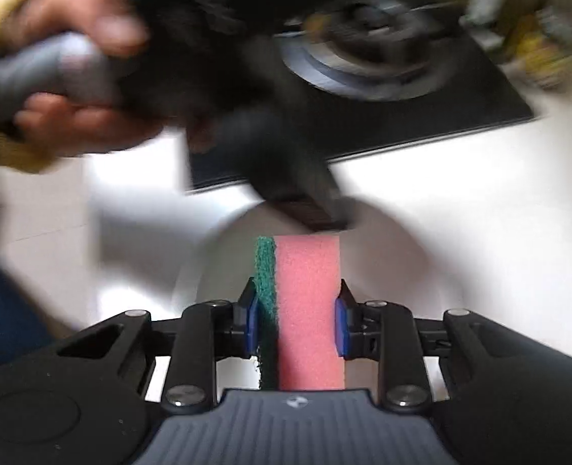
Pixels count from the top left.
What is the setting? It is a kitchen with a white countertop and a black stovetop.
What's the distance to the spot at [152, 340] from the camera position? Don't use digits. Nine centimetres.
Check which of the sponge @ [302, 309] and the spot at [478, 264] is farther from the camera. The spot at [478, 264].
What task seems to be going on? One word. Cleaning
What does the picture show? A gripper holds a pink and green sponge over a blurry, round, pale plate, with a second hand-held gripper nearby and a stove behind.
